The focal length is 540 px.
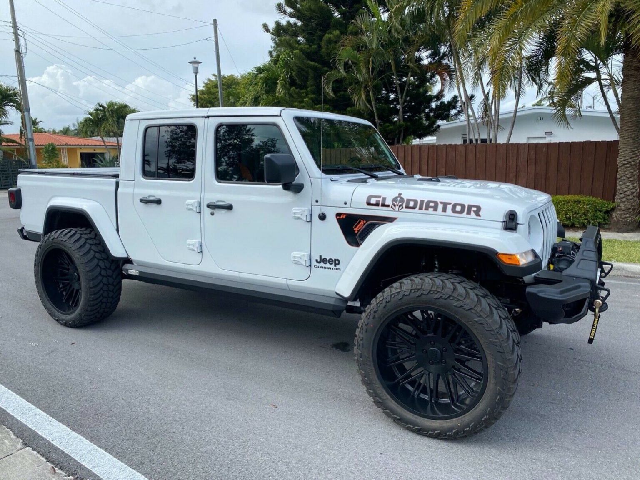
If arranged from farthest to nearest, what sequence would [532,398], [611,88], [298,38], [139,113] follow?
[298,38]
[611,88]
[139,113]
[532,398]

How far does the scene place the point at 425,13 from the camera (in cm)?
1495

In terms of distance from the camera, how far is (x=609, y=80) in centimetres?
1232

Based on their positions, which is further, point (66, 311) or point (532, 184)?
point (532, 184)

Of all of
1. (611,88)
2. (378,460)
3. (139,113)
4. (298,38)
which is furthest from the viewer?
(298,38)

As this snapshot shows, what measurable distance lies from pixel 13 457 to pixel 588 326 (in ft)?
16.2

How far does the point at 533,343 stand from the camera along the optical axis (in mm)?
4879

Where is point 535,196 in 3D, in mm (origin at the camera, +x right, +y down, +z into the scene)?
(1534, -313, 3857)

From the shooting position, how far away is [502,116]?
22453 millimetres

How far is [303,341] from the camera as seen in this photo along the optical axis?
4.96 metres

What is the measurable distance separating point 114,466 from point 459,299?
215 cm

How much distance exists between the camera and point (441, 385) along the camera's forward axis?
3.88 meters

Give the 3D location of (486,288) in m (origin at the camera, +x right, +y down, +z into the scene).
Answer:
(1.15, 0.34, 3.76)

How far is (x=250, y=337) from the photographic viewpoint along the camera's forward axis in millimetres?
5051

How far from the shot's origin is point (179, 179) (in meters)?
4.52

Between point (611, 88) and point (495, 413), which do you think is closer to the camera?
point (495, 413)

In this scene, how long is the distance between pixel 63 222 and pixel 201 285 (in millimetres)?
2145

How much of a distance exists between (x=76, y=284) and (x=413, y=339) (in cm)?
344

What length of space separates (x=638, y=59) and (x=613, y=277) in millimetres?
5410

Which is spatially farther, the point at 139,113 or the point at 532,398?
the point at 139,113

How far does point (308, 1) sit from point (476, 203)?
66.6 ft

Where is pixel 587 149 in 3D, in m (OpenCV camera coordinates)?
(6.17, -2.08, 12.49)

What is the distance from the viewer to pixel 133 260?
16.2 ft
